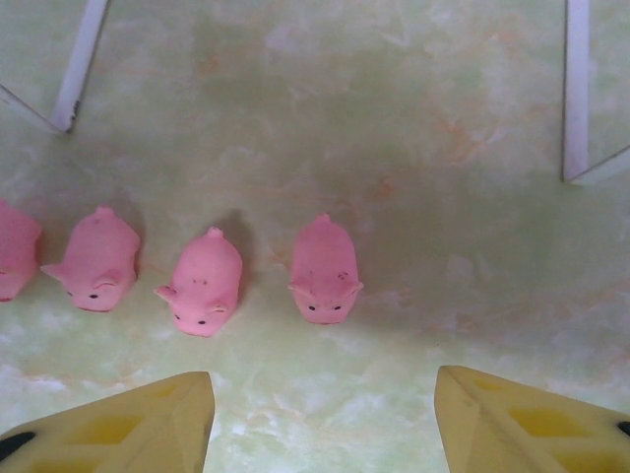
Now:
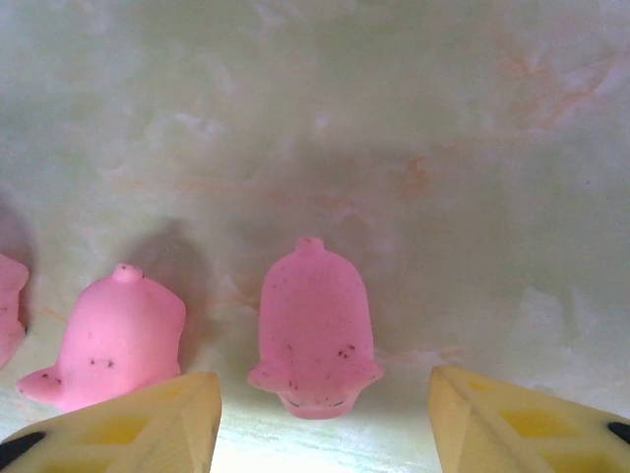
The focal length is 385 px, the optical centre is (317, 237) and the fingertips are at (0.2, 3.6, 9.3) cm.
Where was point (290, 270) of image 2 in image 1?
[311, 230]
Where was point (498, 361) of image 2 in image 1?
[434, 298]
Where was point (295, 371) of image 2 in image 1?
[314, 285]
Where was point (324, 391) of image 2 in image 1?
[330, 297]
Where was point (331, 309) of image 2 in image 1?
[335, 252]
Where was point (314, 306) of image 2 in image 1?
[325, 249]
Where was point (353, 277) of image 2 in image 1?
[347, 236]
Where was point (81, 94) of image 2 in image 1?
[178, 135]
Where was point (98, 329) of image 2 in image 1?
[199, 262]
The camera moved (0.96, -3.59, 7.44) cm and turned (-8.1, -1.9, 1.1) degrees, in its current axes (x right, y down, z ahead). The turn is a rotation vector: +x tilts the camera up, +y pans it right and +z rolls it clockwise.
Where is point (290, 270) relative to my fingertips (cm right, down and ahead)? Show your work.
In image 1: (311, 230)
Lens distortion: small
Without the rotation = (311, 230) rotated by (8.1, 1.9, -1.1) degrees = (323, 175)
Parallax in y = 175 − 270 = -95 px
Pixels from centre = 175 − 237 = -62 px
Depth = (focal length × move down − pixels from centre × move ahead) / parallax = (385 × (-3.59) − (-62) × 7.44) / (-95) = (-1382.15 − (-461.28)) / (-95) = -920.87 / (-95) = 9.7 cm
Right of the camera = (x − centre x) × depth / focal length = (290 − 317) × 9.7 / 385 = -0.7 cm
Down from the camera = (y − centre y) × depth / focal length = (270 − 237) × 9.7 / 385 = 0.8 cm
Offset = (right, down, depth) − fingertips = (-0.7, 0.8, 9.7) − (0.2, 3.6, 9.3) = (-0.9, -2.8, 0.4) cm
Between the fingers? no
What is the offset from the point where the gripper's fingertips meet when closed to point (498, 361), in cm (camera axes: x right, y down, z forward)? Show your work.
In image 1: (434, 298)
Lens distortion: small
Without the rotation = (434, 298) rotated by (8.1, 1.9, -1.1) degrees = (447, 241)
Parallax in y = 241 − 361 = -120 px
Pixels from centre = 241 − 237 = 4 px
Depth = (focal length × move down − pixels from centre × move ahead) / parallax = (385 × (-3.59) − 4 × 7.44) / (-120) = (-1382.15 − 29.76) / (-120) = -1411.91 / (-120) = 11.8 cm
Right of the camera = (x − centre x) × depth / focal length = (498 − 317) × 11.8 / 385 = 5.5 cm
Down from the camera = (y − centre y) × depth / focal length = (361 − 237) × 11.8 / 385 = 3.8 cm
Offset = (right, down, depth) − fingertips = (5.5, 3.8, 11.8) − (0.2, 3.6, 9.3) = (5.3, 0.2, 2.5) cm
Between the fingers? no
